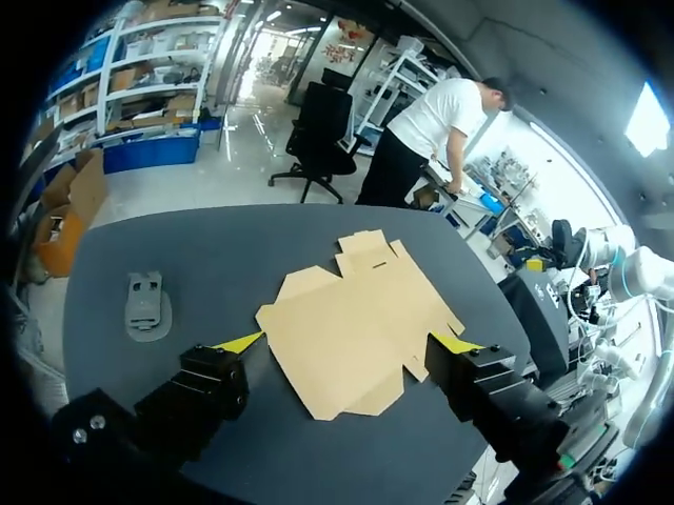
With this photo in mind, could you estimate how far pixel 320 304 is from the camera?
359 millimetres

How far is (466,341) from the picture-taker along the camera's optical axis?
0.450m

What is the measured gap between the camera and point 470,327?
0.490 m

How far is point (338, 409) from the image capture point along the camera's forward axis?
0.256 m

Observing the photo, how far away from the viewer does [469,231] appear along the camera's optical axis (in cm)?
308.7

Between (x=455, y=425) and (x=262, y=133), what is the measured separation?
120.74 inches

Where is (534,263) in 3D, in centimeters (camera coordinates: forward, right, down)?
(34.8, 40.1, 0.8)

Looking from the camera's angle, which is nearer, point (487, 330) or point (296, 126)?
point (487, 330)

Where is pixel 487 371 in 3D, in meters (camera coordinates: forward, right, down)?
(0.063, 0.053, 0.042)

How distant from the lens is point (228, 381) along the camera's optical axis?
62 mm

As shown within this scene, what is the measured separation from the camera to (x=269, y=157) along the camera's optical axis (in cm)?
200.0

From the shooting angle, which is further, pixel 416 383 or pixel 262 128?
pixel 262 128

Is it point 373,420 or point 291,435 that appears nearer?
point 291,435

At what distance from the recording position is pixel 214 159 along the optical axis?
162.8 centimetres

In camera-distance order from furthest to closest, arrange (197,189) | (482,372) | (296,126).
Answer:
1. (296,126)
2. (197,189)
3. (482,372)

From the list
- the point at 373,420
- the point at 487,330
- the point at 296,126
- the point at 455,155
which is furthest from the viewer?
the point at 296,126

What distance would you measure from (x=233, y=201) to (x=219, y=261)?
131.9cm

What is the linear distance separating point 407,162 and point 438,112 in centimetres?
36.3

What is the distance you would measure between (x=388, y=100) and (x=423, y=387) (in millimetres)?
3017

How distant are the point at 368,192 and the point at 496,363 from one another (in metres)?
1.453

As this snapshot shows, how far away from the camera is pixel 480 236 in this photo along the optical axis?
3.432m

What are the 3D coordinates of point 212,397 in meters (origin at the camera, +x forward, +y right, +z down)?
(0.051, -0.043, 0.044)

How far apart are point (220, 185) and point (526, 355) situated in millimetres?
2065
